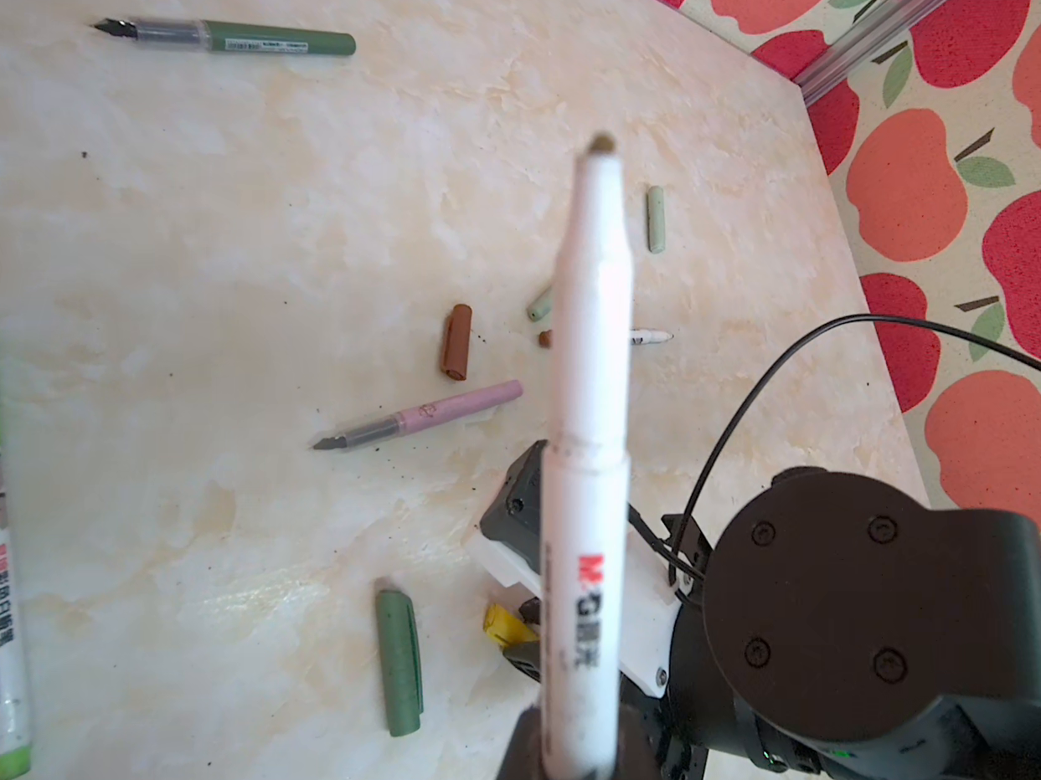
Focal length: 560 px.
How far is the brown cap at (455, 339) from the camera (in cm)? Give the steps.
Physical span ≈ 4.3 cm
Opposite edges: (451, 379), (459, 304)
Span in the image = √((459 - 451)² + (379 - 304)²) = 75 px
Depth = focal length × physical span / span in the image = 560 × 4.3 / 75 = 32.1 cm
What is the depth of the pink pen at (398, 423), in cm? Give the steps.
Physical span ≈ 12.0 cm
Opposite edges: (313, 448), (522, 389)
Span in the image = √((522 - 313)² + (448 - 389)²) = 217 px
Depth = focal length × physical span / span in the image = 560 × 12.0 / 217 = 31.0 cm
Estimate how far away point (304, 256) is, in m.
0.284
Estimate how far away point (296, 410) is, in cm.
26.2
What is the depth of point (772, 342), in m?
0.551
